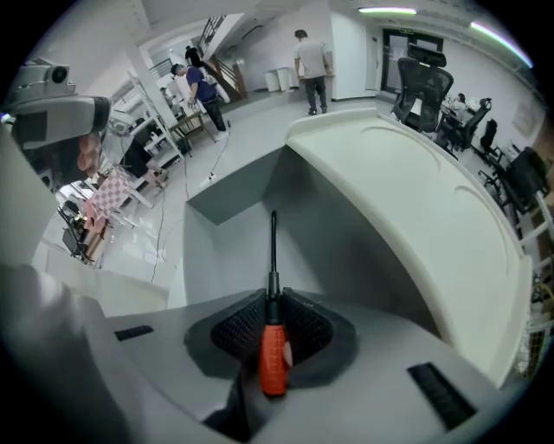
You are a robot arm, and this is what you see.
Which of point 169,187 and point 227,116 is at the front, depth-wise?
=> Point 169,187
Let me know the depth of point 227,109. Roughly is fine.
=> 236 centimeters
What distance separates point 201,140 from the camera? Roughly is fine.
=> 234 centimeters
